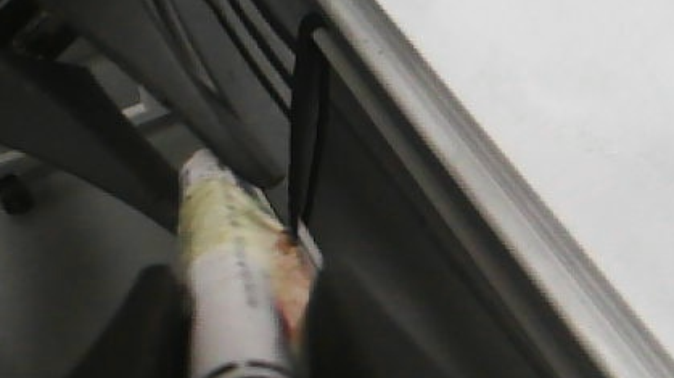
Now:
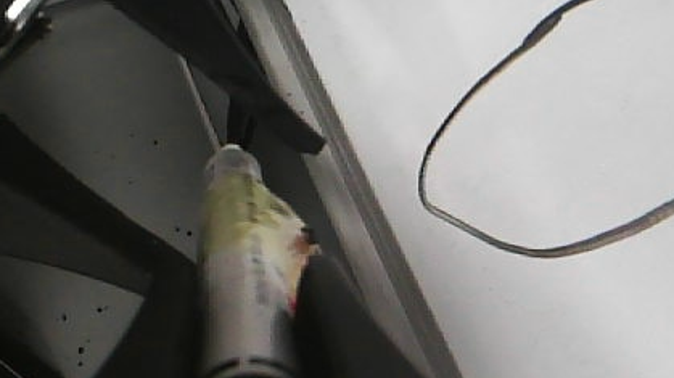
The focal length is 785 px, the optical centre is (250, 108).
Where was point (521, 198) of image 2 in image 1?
[599, 58]
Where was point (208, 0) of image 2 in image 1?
moved
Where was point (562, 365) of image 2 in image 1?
[668, 194]
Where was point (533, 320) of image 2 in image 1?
[632, 163]
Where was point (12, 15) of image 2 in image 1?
moved
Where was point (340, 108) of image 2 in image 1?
[415, 40]
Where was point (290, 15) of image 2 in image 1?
out of view
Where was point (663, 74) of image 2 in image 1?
out of view
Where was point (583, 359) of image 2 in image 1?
out of view
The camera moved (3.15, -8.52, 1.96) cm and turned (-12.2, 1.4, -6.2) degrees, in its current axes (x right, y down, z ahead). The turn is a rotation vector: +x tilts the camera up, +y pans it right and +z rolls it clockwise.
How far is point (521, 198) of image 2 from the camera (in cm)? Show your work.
Same point in image 1: (599, 58)
Lens distortion: small
Without the rotation = (599, 58) rotated by (12.2, -1.4, 6.2) degrees = (599, -74)
Parallax in y = -74 - 198 = -272 px
Pixels from centre = -74 - 108 = -182 px
Depth = (focal length * move down - pixels from centre * move ahead) / parallax = (785 * (-8.52) - (-182) * 1.96) / (-272) = (-6688.2 - (-356.72)) / (-272) = -6331.48 / (-272) = 23.3 cm
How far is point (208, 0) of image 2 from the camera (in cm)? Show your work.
Same point in image 1: it moved, so can't triangulate
Depth by eye: about 16.5 cm
